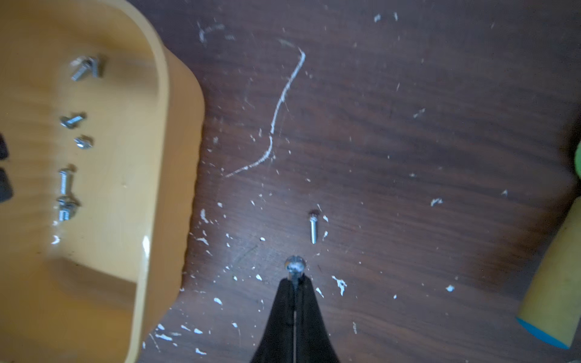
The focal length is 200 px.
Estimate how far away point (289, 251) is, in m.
0.19
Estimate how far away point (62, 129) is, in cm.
19.5
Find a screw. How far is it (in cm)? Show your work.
Location: (313, 216)
Edge pixels: (313, 213), (313, 243)
Span in pixels = 243 - 213 = 30 px
Real span ≈ 2.6 cm
Distance = focal length × real span / span in pixels = 200 × 2.6 / 30 = 17.3 cm
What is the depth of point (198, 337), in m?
0.20
